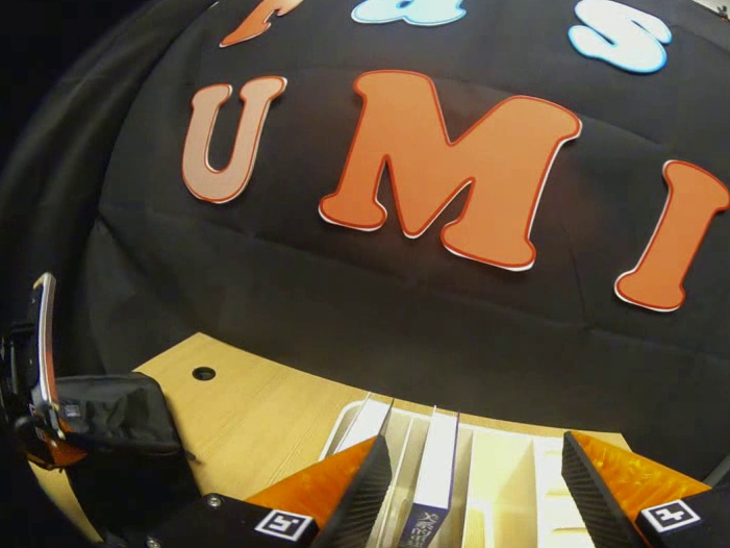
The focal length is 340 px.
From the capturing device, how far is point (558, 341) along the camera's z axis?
49.8 centimetres

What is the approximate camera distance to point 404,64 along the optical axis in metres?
0.455

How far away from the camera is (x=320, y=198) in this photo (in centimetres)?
56.7

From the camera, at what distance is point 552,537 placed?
0.186 meters

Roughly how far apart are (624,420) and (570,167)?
1.999 ft

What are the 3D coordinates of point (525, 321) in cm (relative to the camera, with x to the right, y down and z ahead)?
(26.4, 8.9, 50.8)

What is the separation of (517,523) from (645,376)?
1.466 ft

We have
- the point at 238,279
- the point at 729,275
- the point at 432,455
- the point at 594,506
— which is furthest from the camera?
the point at 238,279

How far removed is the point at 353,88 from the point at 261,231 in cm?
33.6

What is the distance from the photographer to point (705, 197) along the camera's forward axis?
12.76 inches

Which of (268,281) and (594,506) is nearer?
(594,506)

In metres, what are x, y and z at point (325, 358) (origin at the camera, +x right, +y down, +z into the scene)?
(-0.090, 0.198, 0.693)

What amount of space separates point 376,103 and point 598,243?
436 millimetres

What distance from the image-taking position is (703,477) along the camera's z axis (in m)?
0.429

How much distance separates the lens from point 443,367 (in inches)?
23.46

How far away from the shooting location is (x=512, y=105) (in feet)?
1.354

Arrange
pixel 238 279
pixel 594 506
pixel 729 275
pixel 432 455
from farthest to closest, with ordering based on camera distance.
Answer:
pixel 238 279 → pixel 729 275 → pixel 432 455 → pixel 594 506

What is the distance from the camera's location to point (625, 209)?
15.44 inches

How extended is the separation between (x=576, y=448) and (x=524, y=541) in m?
0.257

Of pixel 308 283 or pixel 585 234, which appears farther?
pixel 308 283

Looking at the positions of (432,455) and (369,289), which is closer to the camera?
(432,455)

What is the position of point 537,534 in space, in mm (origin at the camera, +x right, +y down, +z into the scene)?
(137, 278, 191)

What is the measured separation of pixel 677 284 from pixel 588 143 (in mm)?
318
